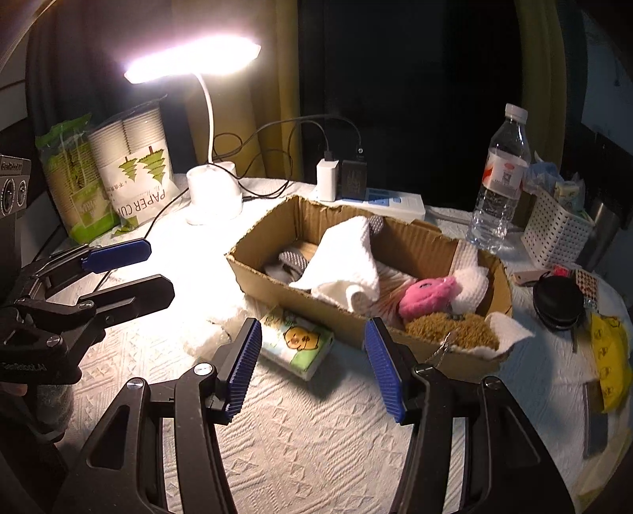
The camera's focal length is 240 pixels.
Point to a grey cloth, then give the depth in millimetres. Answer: (293, 259), 276 mm
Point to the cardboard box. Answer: (340, 312)
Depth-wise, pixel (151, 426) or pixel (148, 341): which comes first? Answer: pixel (151, 426)
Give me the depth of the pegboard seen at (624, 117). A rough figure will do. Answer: no pegboard in this image
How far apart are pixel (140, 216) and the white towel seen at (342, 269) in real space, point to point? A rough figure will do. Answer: 394 mm
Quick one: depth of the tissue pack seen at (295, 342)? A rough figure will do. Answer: 195 mm
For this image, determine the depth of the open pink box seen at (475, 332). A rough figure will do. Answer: open pink box not found
